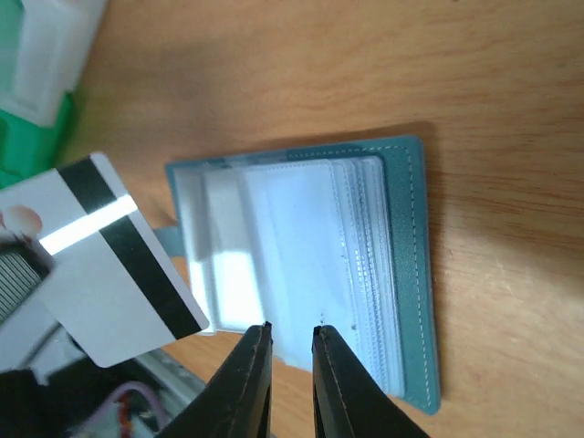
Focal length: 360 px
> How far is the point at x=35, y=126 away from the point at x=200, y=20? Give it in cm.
18.1 centimetres
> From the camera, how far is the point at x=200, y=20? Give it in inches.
6.6 inches
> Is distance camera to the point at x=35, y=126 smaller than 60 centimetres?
yes
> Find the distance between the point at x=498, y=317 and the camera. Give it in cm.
11.4 centimetres
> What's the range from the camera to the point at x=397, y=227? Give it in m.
0.121 metres
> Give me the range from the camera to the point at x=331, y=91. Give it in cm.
13.2 centimetres
